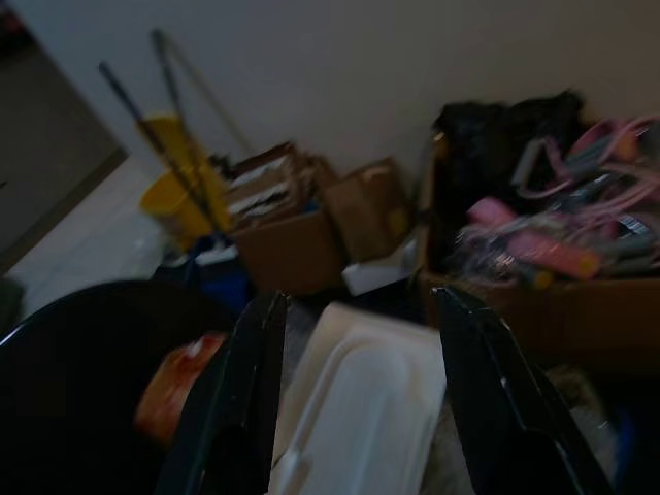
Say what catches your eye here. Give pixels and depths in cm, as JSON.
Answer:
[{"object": "tray", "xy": [361, 401], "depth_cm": 36.5}]

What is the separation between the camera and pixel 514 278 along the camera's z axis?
660 mm

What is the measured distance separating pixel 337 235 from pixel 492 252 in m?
0.483

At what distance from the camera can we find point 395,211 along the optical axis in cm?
104.7

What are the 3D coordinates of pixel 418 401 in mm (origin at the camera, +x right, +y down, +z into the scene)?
(68, 126, 343)

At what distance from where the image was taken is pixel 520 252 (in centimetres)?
64.7

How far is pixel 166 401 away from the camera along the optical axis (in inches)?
14.89

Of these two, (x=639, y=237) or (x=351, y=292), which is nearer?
(x=639, y=237)

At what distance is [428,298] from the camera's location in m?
0.753

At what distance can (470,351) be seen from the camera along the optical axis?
3.32 inches

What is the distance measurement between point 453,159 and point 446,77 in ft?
0.602

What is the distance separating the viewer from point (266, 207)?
3.458 ft

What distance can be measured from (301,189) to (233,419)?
1.014 metres

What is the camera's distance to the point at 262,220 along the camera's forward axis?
106.4cm

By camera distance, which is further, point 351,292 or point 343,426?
point 351,292

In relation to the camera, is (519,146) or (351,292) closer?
(519,146)

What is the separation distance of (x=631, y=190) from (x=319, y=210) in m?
0.622

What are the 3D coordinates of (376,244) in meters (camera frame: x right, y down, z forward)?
(0.102, -0.003, 1.028)
